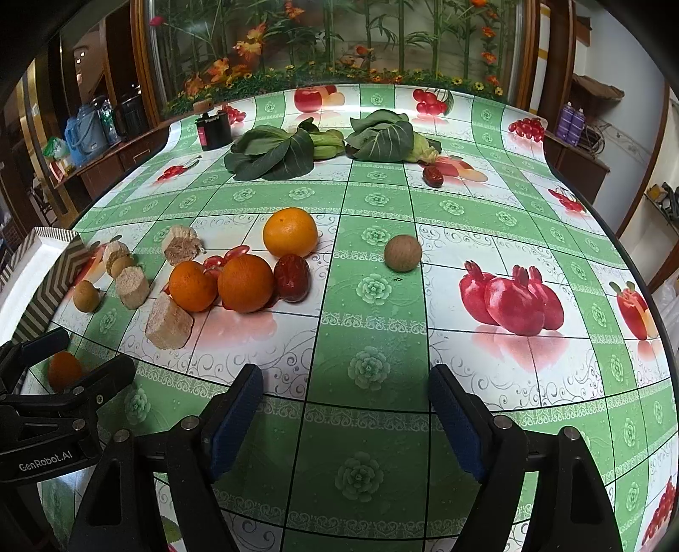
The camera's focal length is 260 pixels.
At what distance from the camera does the tan cut chunk near 168,326 appear?
(1) 0.248 meters (2) 0.120 meters

2

How wide do my fingers need to spread to hold the small brown fruit near 402,252?

0.023 meters

